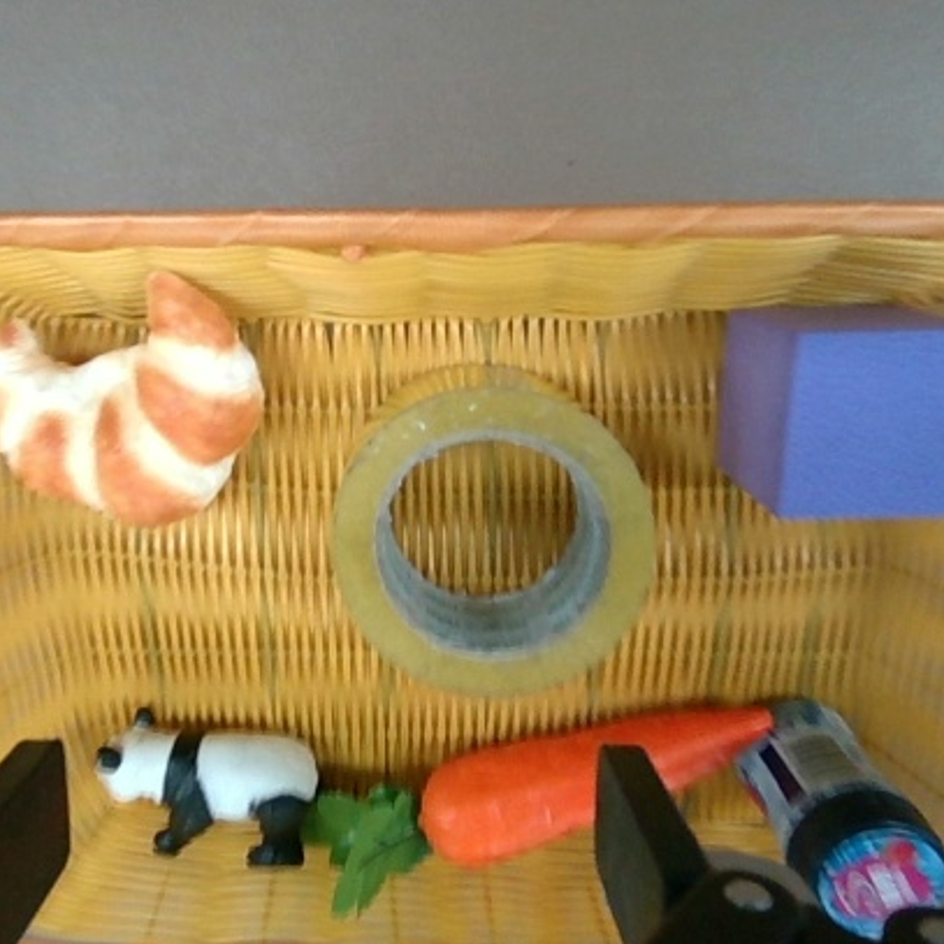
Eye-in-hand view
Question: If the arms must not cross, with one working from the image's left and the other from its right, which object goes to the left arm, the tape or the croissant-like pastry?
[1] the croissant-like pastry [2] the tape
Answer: 1

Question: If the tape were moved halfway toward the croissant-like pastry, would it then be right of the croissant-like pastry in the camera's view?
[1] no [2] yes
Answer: 2

